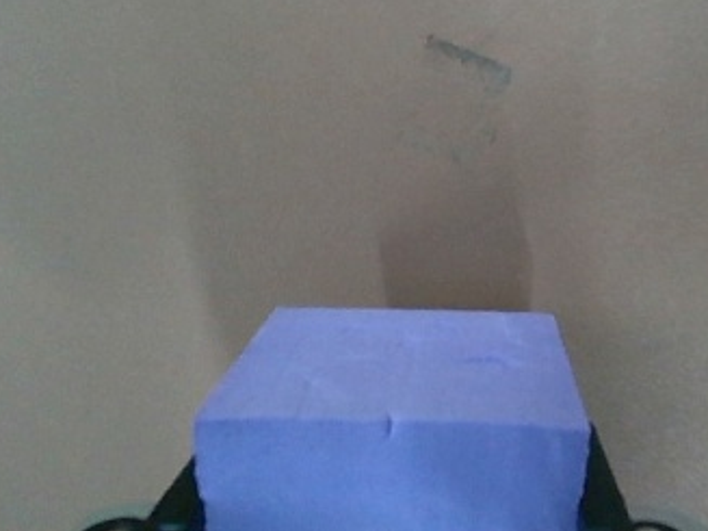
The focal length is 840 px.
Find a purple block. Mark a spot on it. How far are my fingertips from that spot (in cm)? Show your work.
Where the fingertips would meet: at (404, 491), depth ~ 16.4 cm
Purple block: at (390, 456), depth ~ 12.2 cm
Forward = object depth - fingertip depth = 12.2 - 16.4 = -4.2 cm
Right of the fingertips ~ 0.1 cm
Down from the fingertips ~ -2.1 cm
Distance = sqrt(forward**2 + right**2 + down**2) = sqrt((-4.2)**2 + 0.1**2 + (-2.1)**2) = 4.7 cm
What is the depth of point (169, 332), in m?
0.203
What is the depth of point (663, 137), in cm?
18.3
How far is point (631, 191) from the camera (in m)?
0.186
